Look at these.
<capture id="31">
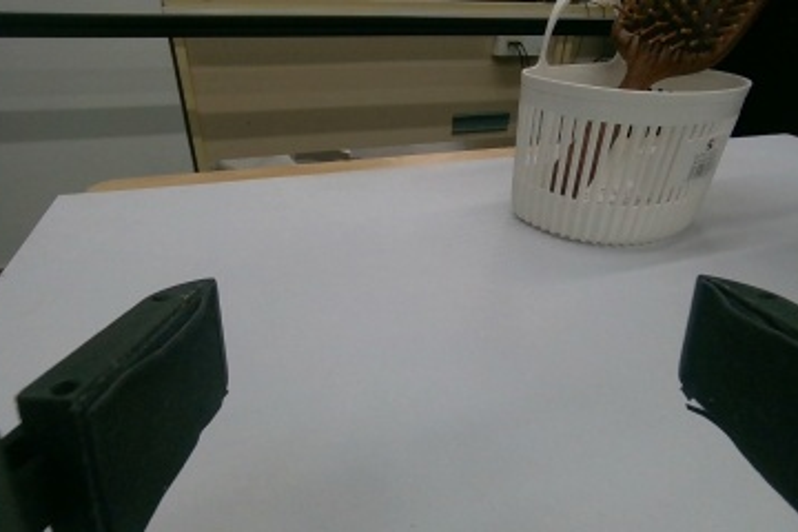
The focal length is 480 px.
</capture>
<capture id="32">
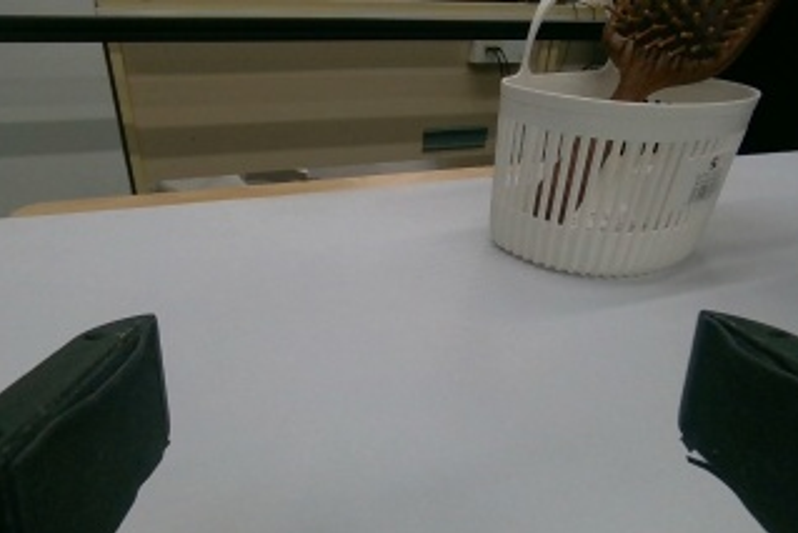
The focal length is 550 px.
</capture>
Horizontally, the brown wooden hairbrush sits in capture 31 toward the right.
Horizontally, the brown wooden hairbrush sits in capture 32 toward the right.
